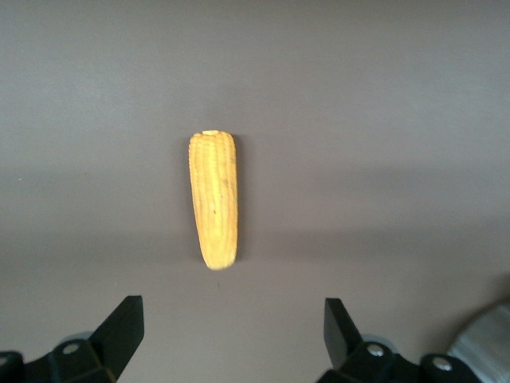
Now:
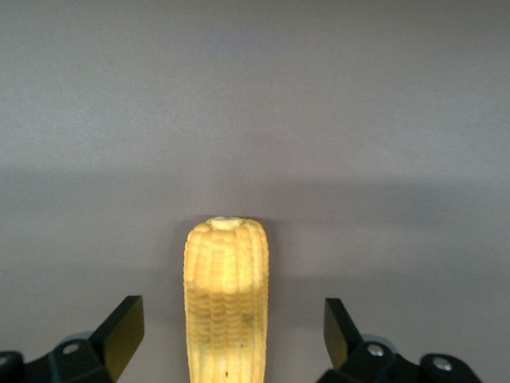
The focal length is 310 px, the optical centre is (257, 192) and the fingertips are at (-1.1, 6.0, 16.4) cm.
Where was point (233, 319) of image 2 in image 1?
[215, 181]
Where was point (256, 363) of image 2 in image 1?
[231, 208]
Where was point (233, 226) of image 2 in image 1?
[214, 133]
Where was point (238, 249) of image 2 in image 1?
[217, 143]
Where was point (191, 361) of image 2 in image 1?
[196, 209]
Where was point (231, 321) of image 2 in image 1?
[215, 182]
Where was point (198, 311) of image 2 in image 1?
[197, 178]
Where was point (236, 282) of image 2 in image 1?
[216, 160]
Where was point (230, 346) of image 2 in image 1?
[215, 196]
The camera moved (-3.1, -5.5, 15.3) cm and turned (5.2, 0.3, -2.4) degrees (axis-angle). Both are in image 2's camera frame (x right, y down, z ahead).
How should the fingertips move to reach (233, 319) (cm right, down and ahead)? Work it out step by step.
In image 1: (215, 181)
Lens distortion: small
Corrected for the turn = (215, 181) rotated by (-5.2, -0.3, 2.4) degrees = (213, 207)
Disparity in y = 207 − 319 = -112 px
Pixels from centre = 207 − 192 = 15 px
Depth = (focal length × move down − pixels from centre × move ahead) / disparity = (310 × (-5.5) − 15 × 15.3) / (-112) = (-1705 − 229.5) / (-112) = -1934.5 / (-112) = 17.3 cm
Right of the camera = (x − centre x) × depth / focal length = (233 − 257) × 17.3 / 310 = -1.3 cm
Down from the camera = (y − centre y) × depth / focal length = (319 − 192) × 17.3 / 310 = 7.1 cm
From the fingertips = (right, down, depth) − fingertips = (-1.3, 7.1, 17.3) − (-1.1, 6.0, 16.4) = (-0.2, 1.1, 0.9) cm
Between the fingers? maybe
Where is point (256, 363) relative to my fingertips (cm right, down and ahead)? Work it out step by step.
In image 1: (231, 208)
Lens distortion: small
Corrected for the turn = (231, 208) rotated by (-5.2, -0.3, 2.4) degrees = (228, 235)
Disparity in y = 235 − 363 = -128 px
Pixels from centre = 235 − 192 = 43 px
Depth = (focal length × move down − pixels from centre × move ahead) / disparity = (310 × (-5.5) − 43 × 15.3) / (-128) = (-1705 − 657.9) / (-128) = -2362.9 / (-128) = 18.5 cm
Right of the camera = (x − centre x) × depth / focal length = (256 − 257) × 18.5 / 310 = -0.1 cm
Down from the camera = (y − centre y) × depth / focal length = (363 − 192) × 18.5 / 310 = 10.2 cm
From the fingertips = (right, down, depth) − fingertips = (-0.1, 10.2, 18.5) − (-1.1, 6.0, 16.4) = (1.0, 4.2, 2.1) cm
Between the fingers? no
